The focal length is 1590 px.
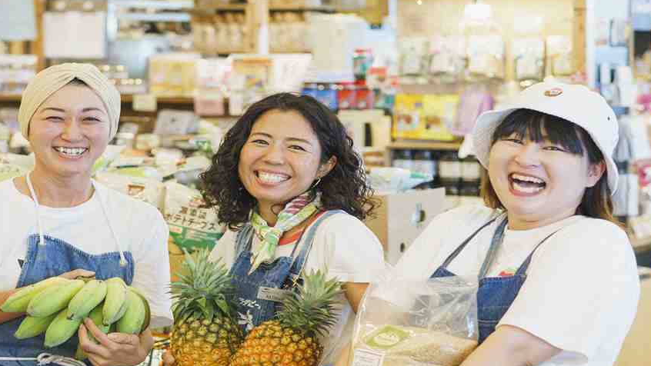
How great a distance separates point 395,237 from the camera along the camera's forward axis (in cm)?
503

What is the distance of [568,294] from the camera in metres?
2.65

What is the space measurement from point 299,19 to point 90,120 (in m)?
7.98

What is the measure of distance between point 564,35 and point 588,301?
5.35m

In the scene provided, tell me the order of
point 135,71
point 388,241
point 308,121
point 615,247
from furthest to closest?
point 135,71
point 388,241
point 308,121
point 615,247

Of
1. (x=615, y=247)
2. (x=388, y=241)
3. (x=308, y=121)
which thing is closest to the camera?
(x=615, y=247)

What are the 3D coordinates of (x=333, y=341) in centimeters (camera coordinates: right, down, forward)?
(2, 32, 319)

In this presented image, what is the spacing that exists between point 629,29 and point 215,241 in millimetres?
4158

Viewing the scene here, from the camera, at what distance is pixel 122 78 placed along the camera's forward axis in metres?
9.36

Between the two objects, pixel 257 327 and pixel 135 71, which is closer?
pixel 257 327

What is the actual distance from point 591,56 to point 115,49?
204 inches

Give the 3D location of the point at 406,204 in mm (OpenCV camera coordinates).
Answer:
(258, 67, 5088)

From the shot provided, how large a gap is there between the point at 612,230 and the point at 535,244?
13cm

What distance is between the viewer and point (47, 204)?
3384 millimetres

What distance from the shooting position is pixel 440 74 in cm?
794

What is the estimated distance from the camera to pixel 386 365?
2659mm

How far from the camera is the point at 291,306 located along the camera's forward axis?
3.14 metres

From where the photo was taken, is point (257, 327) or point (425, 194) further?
point (425, 194)

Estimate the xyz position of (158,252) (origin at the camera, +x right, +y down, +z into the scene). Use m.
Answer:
(-0.37, 0.16, 3.53)

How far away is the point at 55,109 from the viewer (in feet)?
10.8

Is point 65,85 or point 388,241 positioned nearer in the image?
point 65,85

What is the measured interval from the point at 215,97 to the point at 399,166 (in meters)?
1.04

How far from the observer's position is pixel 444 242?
9.56 ft
